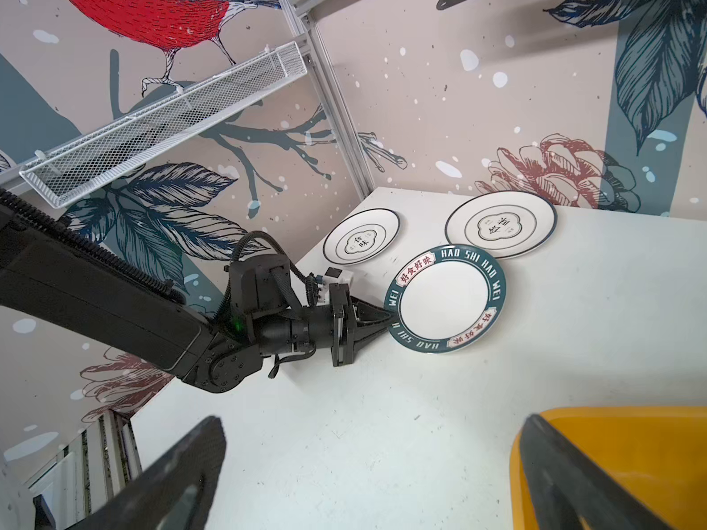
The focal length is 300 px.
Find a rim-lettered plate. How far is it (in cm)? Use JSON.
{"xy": [447, 289], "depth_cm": 47.3}
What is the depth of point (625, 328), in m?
0.344
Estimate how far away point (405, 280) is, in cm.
51.3
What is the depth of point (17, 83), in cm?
41.5
